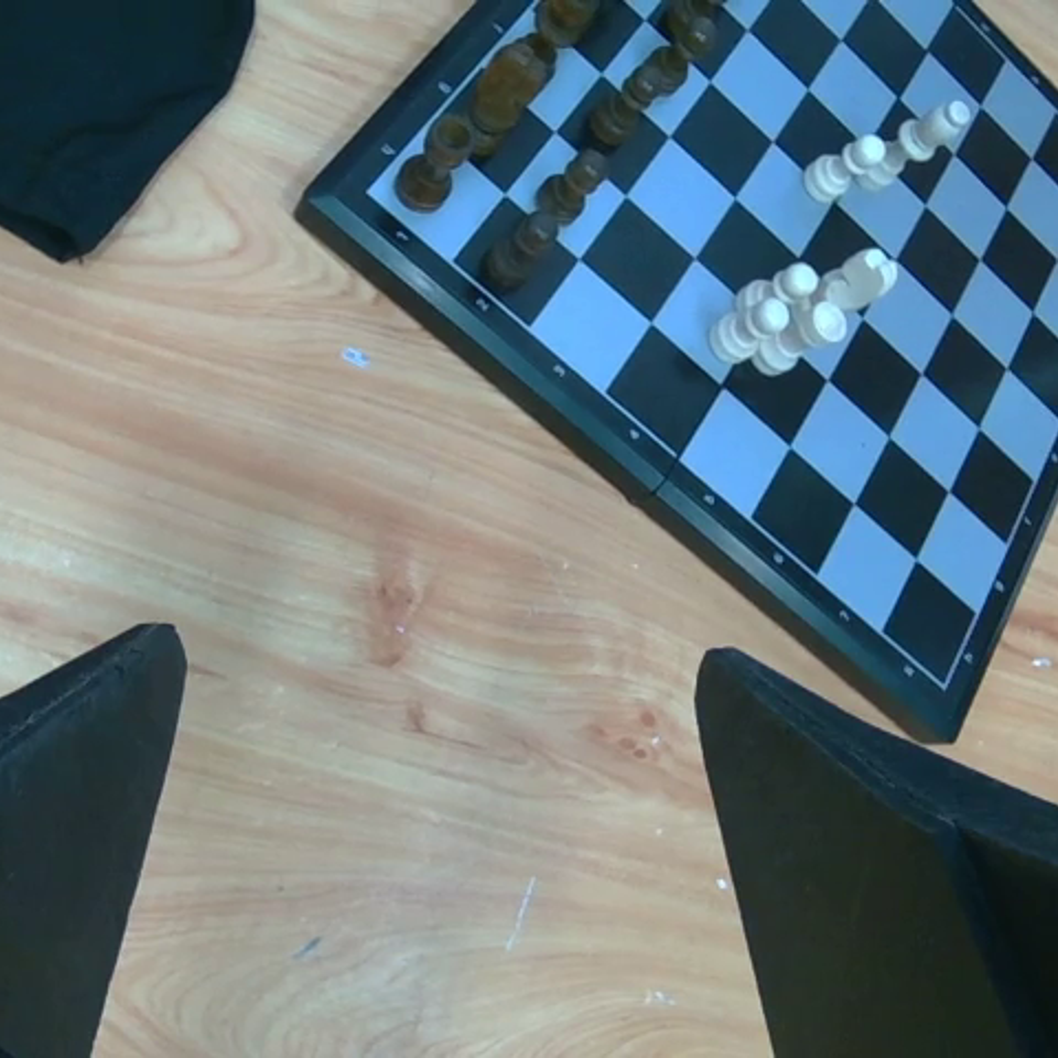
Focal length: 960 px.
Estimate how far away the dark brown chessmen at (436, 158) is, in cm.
29.0
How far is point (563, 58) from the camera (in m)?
0.32
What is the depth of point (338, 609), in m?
0.28
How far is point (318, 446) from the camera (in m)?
0.28
